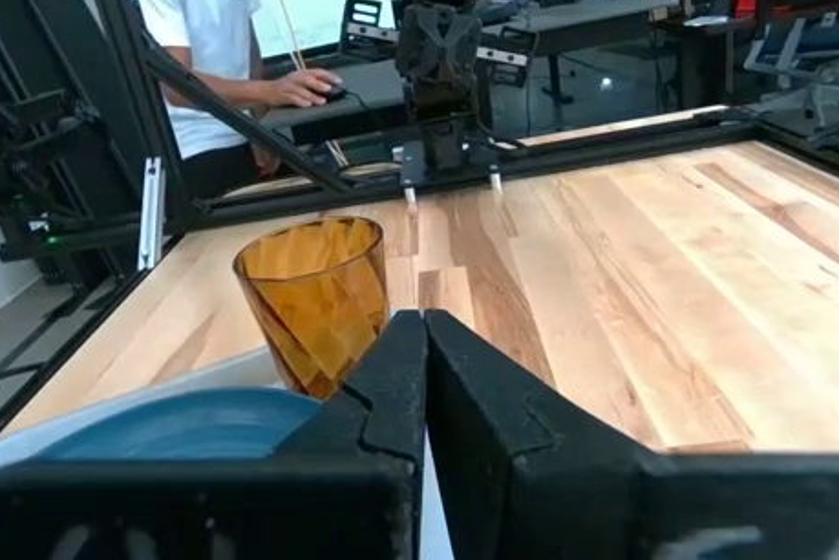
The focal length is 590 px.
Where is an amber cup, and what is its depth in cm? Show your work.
Pixel: (306, 323)
Edges: (264, 330), (385, 277)
Span in pixels = √((385 − 264)² + (330 − 277)²) = 132 px
Actual span ≈ 7.5 cm
Distance from the camera = focal length × actual span / span in pixels = 590 × 7.5 / 132 = 33.5 cm
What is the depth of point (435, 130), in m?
0.743
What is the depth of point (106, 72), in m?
3.054
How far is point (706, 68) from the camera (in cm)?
252.5
